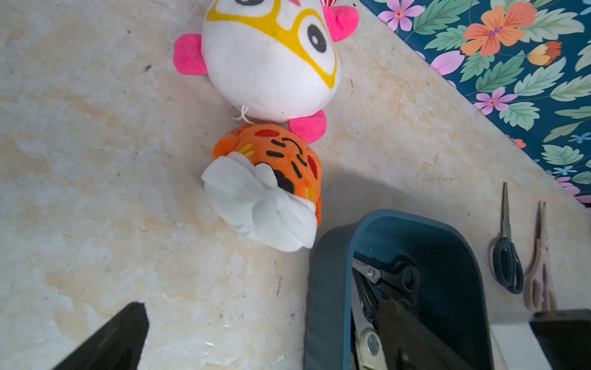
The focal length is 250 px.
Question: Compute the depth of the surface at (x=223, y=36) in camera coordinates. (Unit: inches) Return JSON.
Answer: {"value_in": 6.7}

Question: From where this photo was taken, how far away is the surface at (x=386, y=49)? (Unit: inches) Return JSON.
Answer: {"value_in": 14.8}

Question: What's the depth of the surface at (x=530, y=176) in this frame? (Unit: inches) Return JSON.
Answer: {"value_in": 20.8}

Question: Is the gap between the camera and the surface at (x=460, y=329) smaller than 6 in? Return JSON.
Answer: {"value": false}

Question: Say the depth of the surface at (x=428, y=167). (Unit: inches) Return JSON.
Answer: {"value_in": 14.5}

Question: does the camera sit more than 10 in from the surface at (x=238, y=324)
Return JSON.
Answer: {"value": false}

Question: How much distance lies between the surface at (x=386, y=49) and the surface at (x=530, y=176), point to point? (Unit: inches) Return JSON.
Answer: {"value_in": 15.3}

